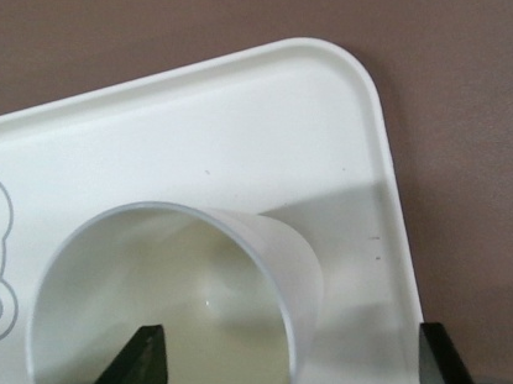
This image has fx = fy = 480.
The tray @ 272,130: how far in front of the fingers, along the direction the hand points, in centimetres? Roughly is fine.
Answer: Close to 5 cm.
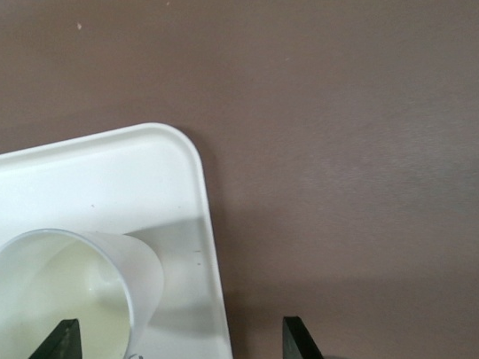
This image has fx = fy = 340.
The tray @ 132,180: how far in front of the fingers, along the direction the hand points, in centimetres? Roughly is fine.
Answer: Close to 7 cm.
